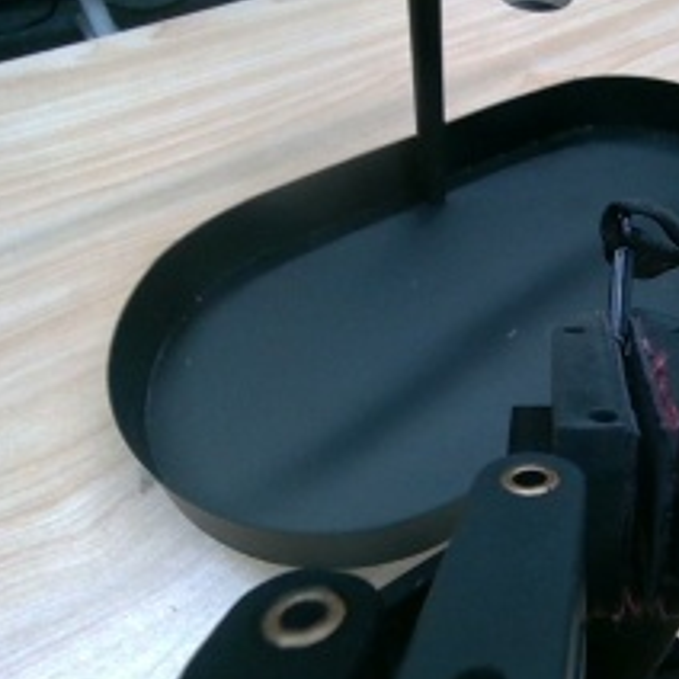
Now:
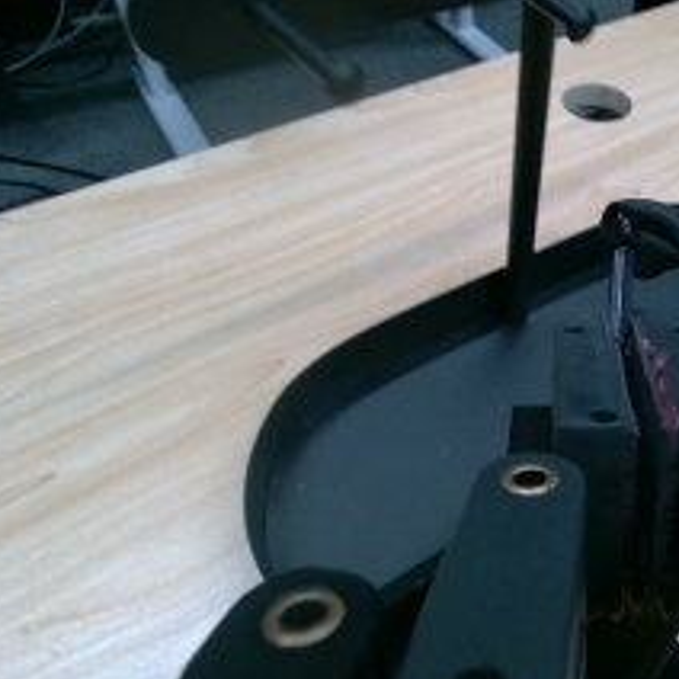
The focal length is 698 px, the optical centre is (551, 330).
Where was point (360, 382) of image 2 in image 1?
[258, 258]
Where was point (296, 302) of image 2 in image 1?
[195, 184]
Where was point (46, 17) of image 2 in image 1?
out of view
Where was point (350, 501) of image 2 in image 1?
[242, 376]
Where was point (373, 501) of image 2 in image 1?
[266, 375]
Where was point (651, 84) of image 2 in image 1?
out of view
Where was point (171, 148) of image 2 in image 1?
hidden
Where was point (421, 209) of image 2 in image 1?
[338, 94]
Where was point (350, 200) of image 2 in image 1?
[262, 85]
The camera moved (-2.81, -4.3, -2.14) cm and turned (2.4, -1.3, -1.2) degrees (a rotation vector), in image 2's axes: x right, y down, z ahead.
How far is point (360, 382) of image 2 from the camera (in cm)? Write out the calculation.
Same point in image 1: (258, 258)
Lens distortion: small
Corrected for the turn = (258, 258) rotated by (-2.4, 1.3, 1.2) degrees = (279, 282)
Parallax in y = 282 - 382 = -100 px
Pixels from centre = 282 - 330 = -48 px
Depth = (focal length · move down - pixels from centre · move ahead) / parallax = (698 · (-4.3) - (-48) · (-2.14)) / (-100) = (-3001.4 - 102.72) / (-100) = -3104.12 / (-100) = 31.0 cm
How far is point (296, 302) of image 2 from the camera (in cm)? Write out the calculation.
Same point in image 1: (195, 184)
Lens distortion: small
Corrected for the turn = (195, 184) rotated by (-2.4, 1.3, 1.2) degrees = (220, 209)
Parallax in y = 209 - 302 = -93 px
Pixels from centre = 209 - 330 = -121 px
Depth = (focal length · move down - pixels from centre · move ahead) / parallax = (698 · (-4.3) - (-121) · (-2.14)) / (-93) = (-3001.4 - 258.94) / (-93) = -3260.34 / (-93) = 35.1 cm
